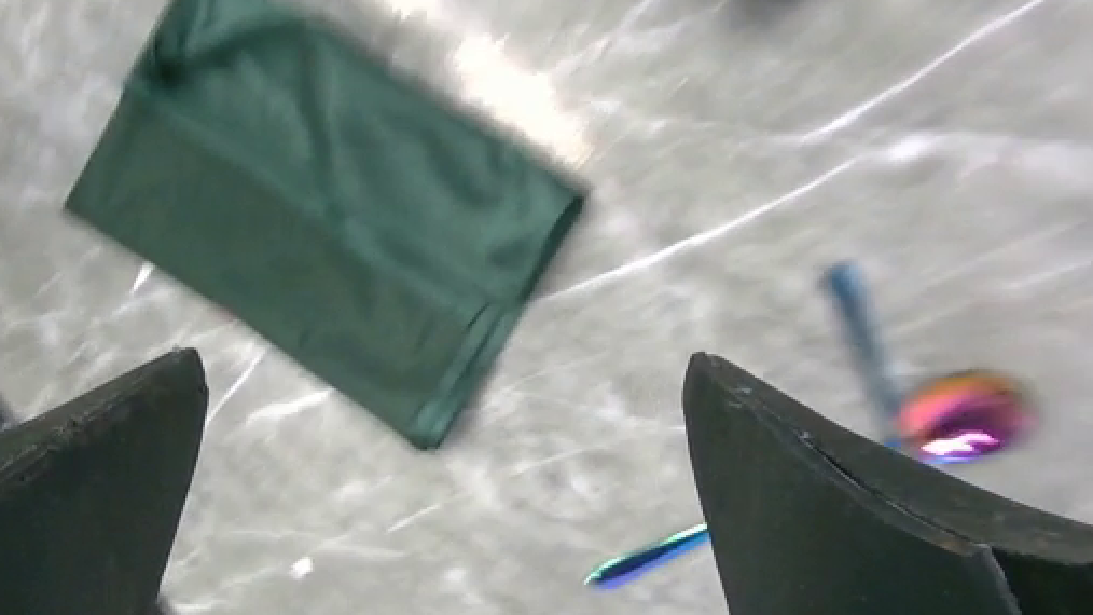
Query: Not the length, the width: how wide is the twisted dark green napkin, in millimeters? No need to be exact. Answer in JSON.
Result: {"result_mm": 151}
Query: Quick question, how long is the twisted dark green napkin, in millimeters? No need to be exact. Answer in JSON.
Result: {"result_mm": 240}
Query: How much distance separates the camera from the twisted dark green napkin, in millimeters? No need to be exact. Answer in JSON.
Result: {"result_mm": 440}
